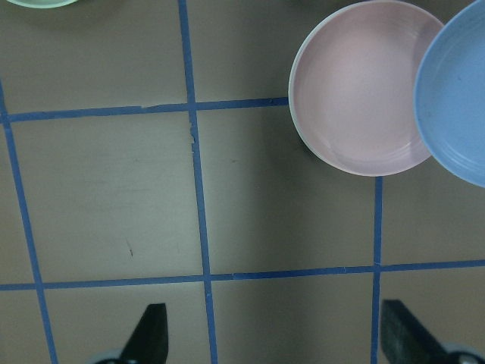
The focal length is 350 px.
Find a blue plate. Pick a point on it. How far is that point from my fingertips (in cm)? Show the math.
Where the fingertips would meet: pixel (271, 309), depth ≈ 16.0 cm
Blue plate: pixel (450, 79), depth ≈ 38.4 cm
Forward = object depth - fingertip depth = 38.4 - 16.0 = 22.4 cm
Right of the fingertips ≈ 21.3 cm
Down from the fingertips ≈ -17.2 cm
Distance = √(forward² + right² + down²) = √(22.4² + 21.3² + (-17.2)²) = 35.4 cm
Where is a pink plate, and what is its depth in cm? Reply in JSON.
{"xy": [356, 64], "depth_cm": 43.0}
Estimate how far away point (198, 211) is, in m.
0.478
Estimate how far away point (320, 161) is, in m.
0.464
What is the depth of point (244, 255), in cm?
49.3
